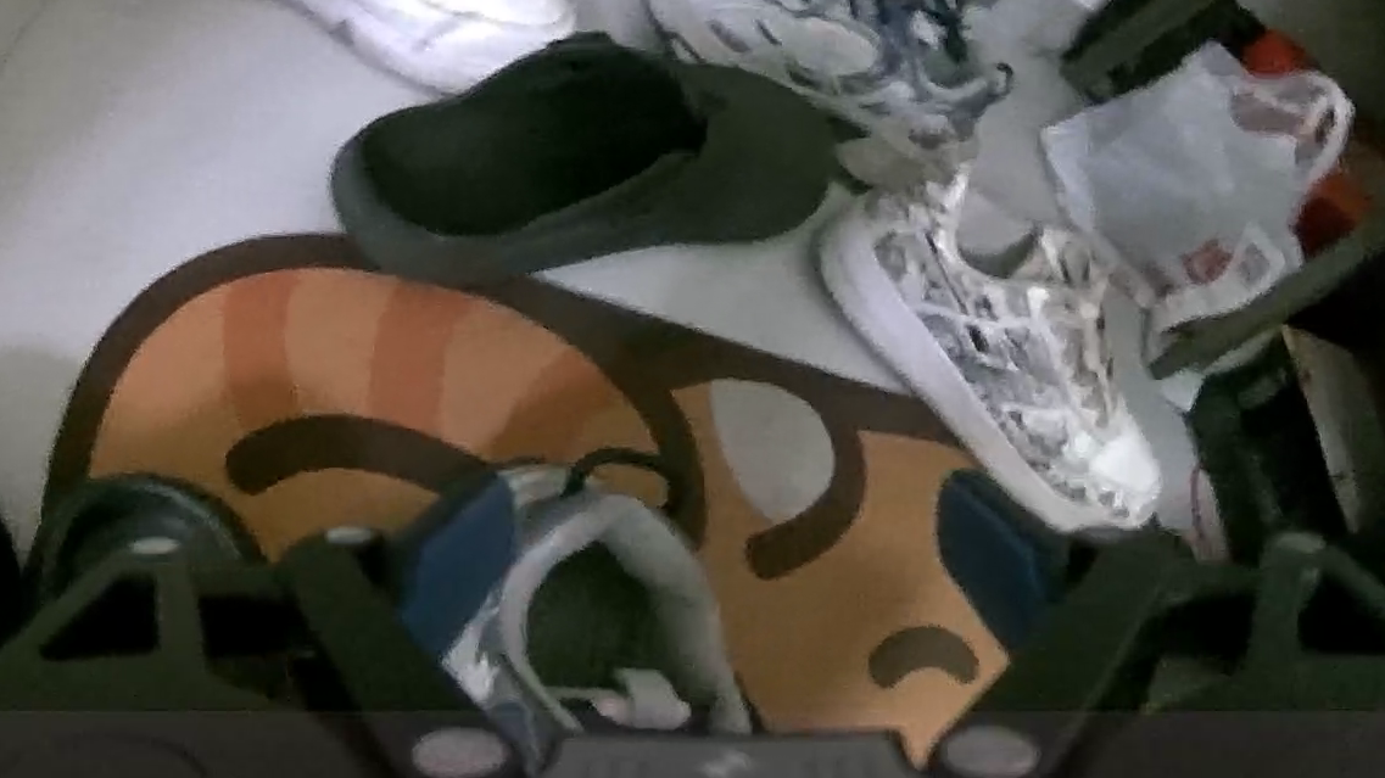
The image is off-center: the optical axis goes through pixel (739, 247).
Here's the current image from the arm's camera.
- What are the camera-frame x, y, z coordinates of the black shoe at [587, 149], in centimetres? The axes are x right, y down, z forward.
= (-6.6, -6.1, 42.7)
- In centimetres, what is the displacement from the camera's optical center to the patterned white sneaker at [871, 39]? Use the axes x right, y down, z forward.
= (8.9, -14.5, 53.4)
